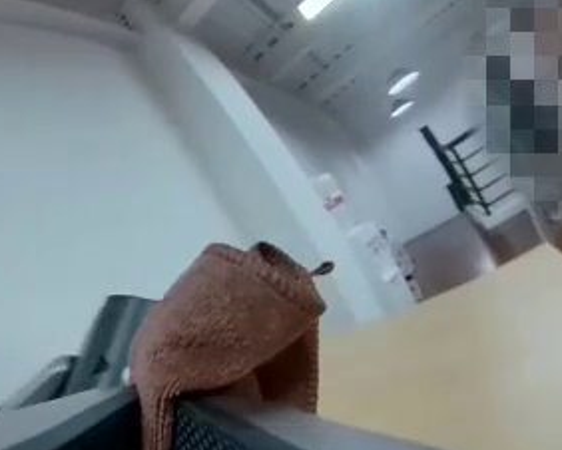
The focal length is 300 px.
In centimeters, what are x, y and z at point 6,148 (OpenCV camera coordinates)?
(-82.3, -26.0, 65.4)

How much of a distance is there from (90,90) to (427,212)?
215.99 inches

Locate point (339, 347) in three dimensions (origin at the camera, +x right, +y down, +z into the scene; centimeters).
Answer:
(18.0, 34.1, 86.4)

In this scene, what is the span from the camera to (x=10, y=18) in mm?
860

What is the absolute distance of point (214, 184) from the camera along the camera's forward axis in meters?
1.576

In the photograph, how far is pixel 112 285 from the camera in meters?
0.785

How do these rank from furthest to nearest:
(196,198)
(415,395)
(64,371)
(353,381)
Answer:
(196,198)
(353,381)
(415,395)
(64,371)

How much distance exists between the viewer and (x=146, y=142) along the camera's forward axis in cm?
127.4

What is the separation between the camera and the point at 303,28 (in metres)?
3.304

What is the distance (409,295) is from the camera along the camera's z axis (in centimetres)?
238.7

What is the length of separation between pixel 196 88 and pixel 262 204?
0.736 metres

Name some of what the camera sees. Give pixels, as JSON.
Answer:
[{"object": "cloth", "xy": [224, 321]}]

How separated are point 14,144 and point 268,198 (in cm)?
115.7

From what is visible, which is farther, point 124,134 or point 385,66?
point 385,66

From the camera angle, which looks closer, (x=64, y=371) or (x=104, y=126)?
(x=64, y=371)

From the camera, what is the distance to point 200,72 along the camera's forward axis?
1577 mm

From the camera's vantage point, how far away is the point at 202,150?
1594mm

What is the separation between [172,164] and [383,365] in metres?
1.173
